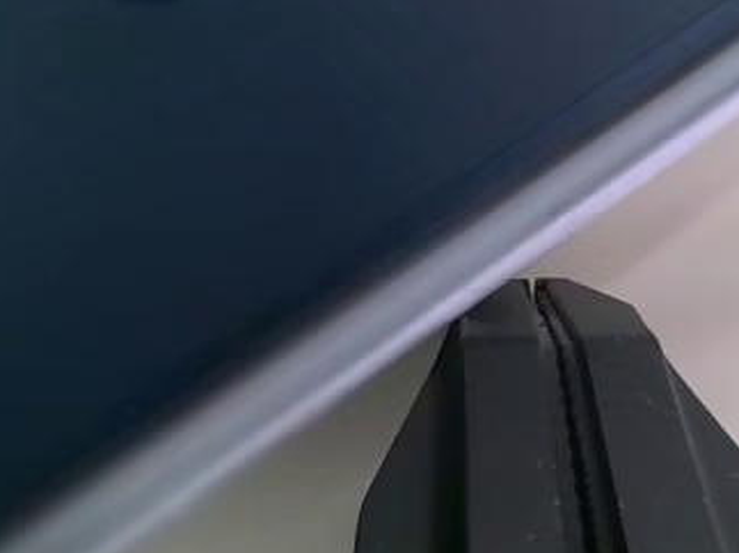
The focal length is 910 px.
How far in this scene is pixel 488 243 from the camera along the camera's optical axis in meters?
0.09

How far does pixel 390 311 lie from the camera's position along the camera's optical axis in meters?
0.09

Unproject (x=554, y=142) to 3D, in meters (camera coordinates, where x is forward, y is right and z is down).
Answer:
(0.086, 0.018, -0.013)

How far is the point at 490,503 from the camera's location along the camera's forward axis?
0.200ft

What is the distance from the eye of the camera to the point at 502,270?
89 millimetres

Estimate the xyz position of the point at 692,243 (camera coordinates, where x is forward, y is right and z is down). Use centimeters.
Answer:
(10.3, 3.8, -0.4)

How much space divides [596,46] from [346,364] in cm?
3.9

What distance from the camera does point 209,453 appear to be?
84mm

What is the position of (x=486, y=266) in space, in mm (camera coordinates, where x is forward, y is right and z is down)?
(88, 11, -1)

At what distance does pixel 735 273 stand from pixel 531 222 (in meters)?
0.03

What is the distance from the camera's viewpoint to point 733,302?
4.04 inches

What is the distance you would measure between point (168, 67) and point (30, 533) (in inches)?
1.68

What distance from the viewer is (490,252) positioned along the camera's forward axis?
0.09m

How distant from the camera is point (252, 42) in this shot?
81 mm

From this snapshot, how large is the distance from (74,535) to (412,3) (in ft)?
0.19

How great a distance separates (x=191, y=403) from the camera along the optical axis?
82 mm
